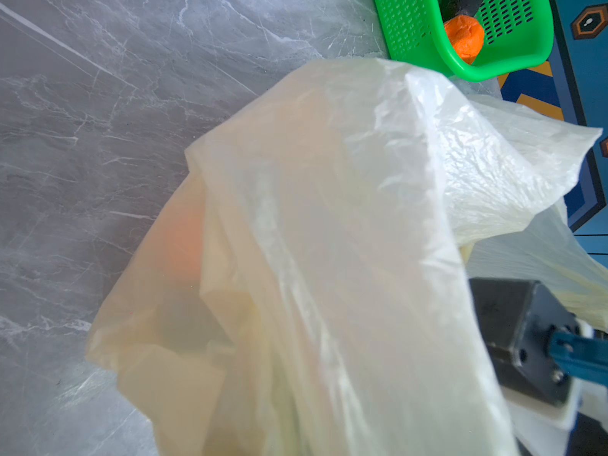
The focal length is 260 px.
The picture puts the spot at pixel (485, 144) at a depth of 10.7 cm.
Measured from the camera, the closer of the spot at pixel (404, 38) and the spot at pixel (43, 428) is the spot at pixel (43, 428).
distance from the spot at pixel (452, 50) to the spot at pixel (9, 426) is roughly 53.7 cm
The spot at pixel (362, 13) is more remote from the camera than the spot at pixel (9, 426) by 17.7 cm.
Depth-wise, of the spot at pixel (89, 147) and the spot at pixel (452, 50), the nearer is the spot at pixel (89, 147).
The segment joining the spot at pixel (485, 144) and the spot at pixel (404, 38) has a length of 32.2 cm.
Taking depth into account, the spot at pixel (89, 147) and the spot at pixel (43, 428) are 22.4 cm apart.
